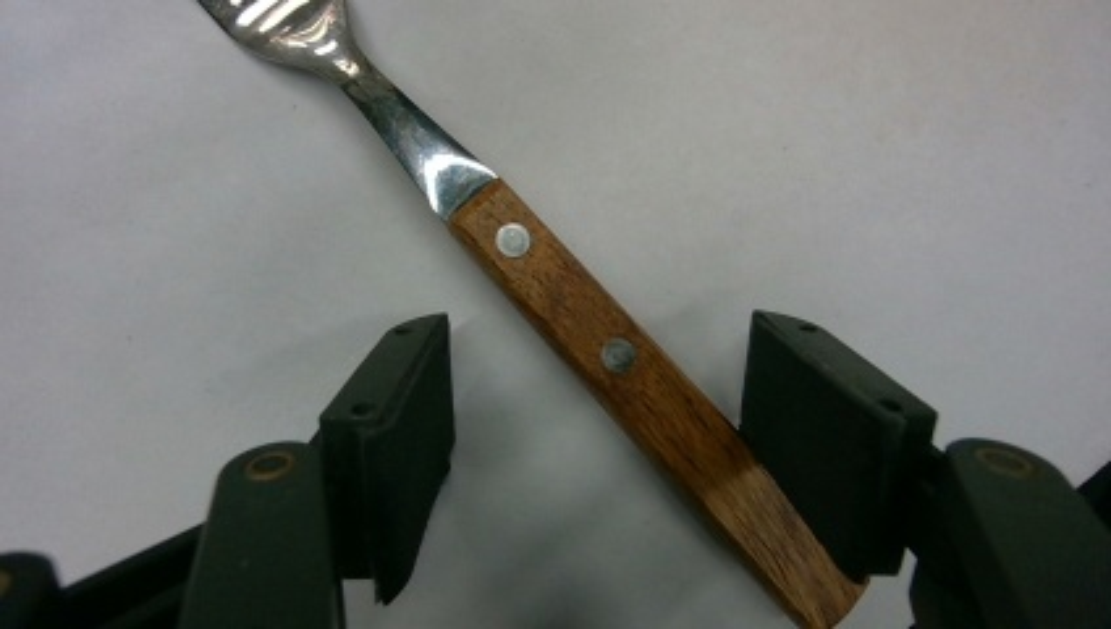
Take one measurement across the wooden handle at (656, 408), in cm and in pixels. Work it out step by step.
True span ~ 1.4 cm
Opposite edges: (628, 434), (688, 380)
Span in the image = sqrt((688 - 628)**2 + (434 - 380)**2) = 81 px
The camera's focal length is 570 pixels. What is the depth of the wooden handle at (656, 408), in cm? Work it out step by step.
Distance from the camera = focal length * true span / span in the image = 570 * 1.4 / 81 = 9.9 cm
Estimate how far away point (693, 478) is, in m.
0.098
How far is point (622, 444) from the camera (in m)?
0.107
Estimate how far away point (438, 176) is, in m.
0.104
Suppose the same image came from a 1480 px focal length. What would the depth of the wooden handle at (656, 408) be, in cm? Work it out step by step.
Distance from the camera = focal length * true span / span in the image = 1480 * 1.4 / 81 = 25.6 cm
